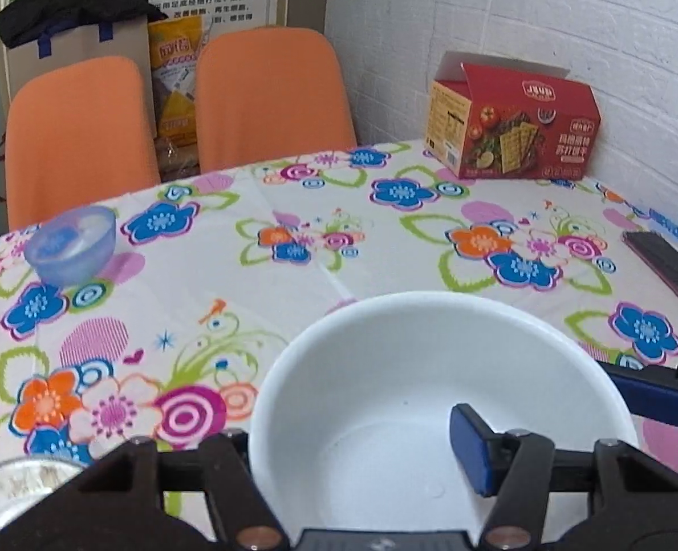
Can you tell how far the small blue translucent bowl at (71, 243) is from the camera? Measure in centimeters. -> 37.2
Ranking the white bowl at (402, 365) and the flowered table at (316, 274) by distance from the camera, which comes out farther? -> flowered table
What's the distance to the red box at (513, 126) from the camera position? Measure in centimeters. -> 50.0
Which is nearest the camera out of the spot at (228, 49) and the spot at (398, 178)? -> spot at (398, 178)
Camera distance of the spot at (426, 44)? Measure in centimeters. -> 86.5
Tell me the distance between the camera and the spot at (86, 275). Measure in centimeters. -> 33.4
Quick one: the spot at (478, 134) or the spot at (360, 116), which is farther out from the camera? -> spot at (360, 116)
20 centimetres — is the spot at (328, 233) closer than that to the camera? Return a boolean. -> false
